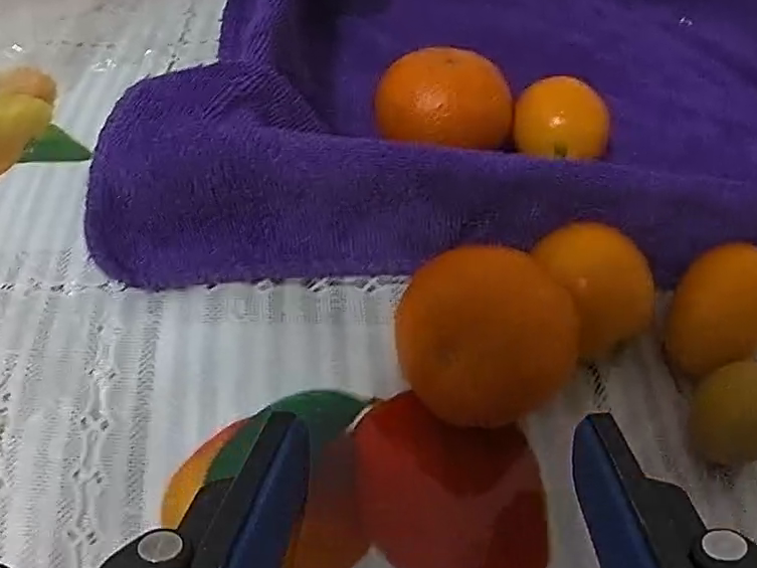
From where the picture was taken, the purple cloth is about 13.2 centimeters away.
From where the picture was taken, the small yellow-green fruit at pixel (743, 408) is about 13.1 centimeters away.
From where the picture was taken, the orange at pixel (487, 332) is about 12.1 centimeters away.
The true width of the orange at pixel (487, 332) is 3.7 centimeters.
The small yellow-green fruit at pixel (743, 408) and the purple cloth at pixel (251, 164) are 12.6 centimeters apart.
